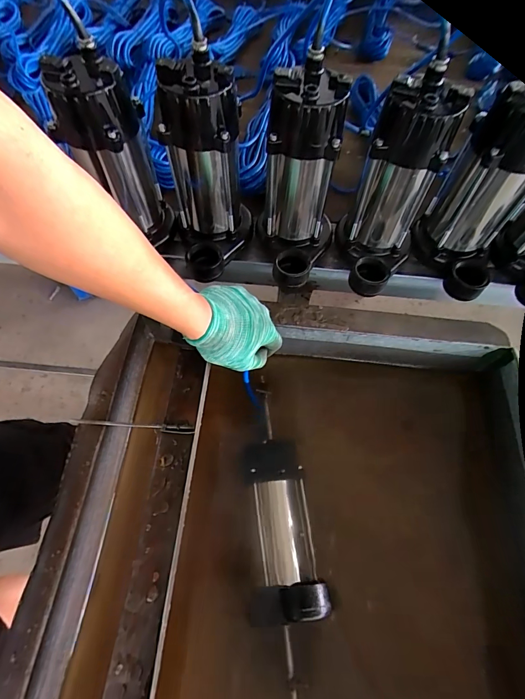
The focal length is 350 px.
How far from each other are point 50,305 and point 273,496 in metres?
1.40

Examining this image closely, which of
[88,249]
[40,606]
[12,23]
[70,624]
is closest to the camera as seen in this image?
[88,249]

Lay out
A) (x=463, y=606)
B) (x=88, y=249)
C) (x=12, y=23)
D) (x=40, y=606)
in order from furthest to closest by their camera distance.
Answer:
(x=12, y=23)
(x=463, y=606)
(x=40, y=606)
(x=88, y=249)

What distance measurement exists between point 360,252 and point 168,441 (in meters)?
0.40

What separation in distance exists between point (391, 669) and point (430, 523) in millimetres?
193

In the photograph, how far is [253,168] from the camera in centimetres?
62.0

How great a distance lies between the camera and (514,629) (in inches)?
17.24

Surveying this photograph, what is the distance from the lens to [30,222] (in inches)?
9.19

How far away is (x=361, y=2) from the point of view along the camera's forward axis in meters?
0.99

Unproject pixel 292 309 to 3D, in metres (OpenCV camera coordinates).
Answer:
(0.045, -0.061, 0.538)

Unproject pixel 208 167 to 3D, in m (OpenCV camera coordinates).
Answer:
(-0.070, -0.236, 0.456)

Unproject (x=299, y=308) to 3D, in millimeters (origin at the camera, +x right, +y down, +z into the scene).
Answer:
(57, -62, 540)

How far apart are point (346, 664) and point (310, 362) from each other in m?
0.43

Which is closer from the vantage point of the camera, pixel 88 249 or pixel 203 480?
pixel 88 249

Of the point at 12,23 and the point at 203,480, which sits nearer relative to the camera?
the point at 203,480

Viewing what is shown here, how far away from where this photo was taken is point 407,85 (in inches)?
15.44

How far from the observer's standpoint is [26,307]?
1488 millimetres

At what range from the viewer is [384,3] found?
0.99m

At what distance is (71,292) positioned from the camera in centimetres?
147.7

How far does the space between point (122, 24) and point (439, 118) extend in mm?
960

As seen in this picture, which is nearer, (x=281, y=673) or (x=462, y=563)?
(x=281, y=673)

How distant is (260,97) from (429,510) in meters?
0.89

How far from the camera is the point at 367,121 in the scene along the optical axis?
23.03 inches
